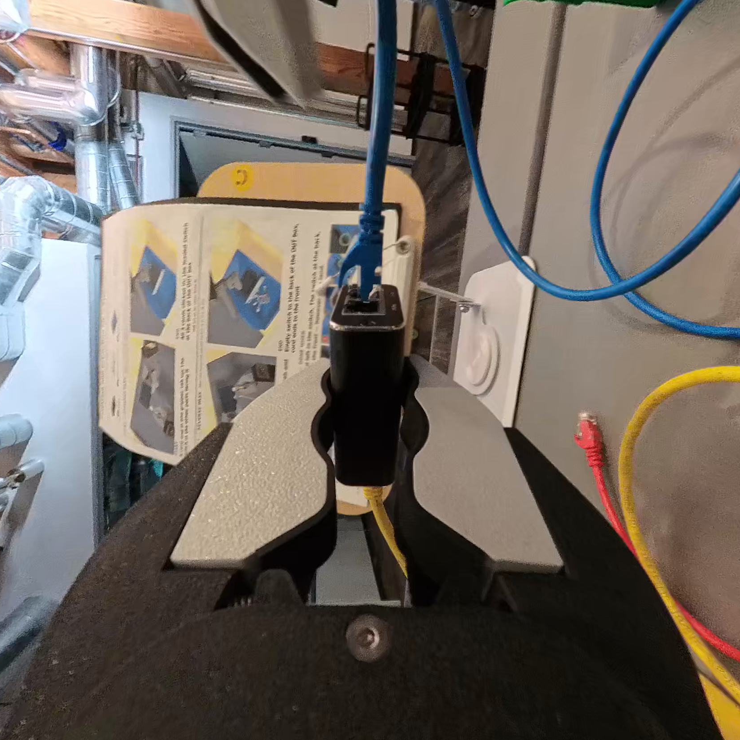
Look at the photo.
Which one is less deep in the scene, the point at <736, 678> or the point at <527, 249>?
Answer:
The point at <736, 678>
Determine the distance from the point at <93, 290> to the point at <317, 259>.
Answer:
278.9 centimetres
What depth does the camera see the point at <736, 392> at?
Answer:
17.9 centimetres
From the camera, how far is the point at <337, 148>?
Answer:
381.3 centimetres
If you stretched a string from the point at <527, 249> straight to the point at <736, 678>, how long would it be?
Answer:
34.9 centimetres
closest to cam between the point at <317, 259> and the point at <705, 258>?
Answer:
The point at <705, 258>
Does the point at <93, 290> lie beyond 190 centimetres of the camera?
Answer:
Yes
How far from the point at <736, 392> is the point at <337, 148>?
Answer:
431.9 centimetres
